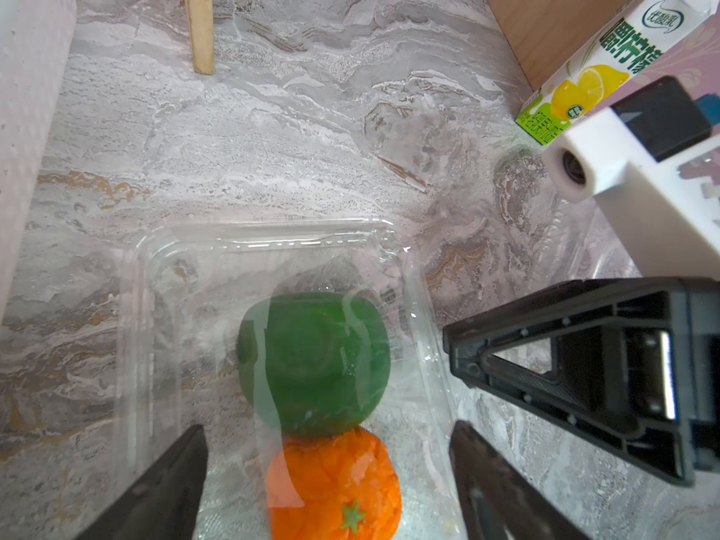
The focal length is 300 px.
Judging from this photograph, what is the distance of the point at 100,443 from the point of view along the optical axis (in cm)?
13.2

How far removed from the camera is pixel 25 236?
5.64 inches

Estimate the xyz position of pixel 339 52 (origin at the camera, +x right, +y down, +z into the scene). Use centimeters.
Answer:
(-2.1, -19.3, 28.4)

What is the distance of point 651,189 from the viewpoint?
13.8 centimetres

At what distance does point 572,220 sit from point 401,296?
226 mm

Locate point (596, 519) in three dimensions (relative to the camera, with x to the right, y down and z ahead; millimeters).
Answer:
(161, 161, 229)

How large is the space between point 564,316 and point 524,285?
0.513 ft

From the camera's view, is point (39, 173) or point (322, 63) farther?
point (322, 63)

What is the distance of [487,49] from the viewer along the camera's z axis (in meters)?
0.386

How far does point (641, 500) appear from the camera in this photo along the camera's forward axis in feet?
0.822

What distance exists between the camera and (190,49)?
0.220 metres

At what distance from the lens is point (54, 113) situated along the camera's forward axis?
0.167 metres

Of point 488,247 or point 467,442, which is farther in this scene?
point 488,247

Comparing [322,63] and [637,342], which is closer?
[637,342]

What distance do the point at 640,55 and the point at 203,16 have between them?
346mm

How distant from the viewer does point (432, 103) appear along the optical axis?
0.311m

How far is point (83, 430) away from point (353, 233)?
18.4 centimetres

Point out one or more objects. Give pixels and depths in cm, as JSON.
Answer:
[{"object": "flimsy tray", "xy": [274, 233], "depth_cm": 20.1}, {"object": "orange", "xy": [333, 486], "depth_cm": 13.7}]
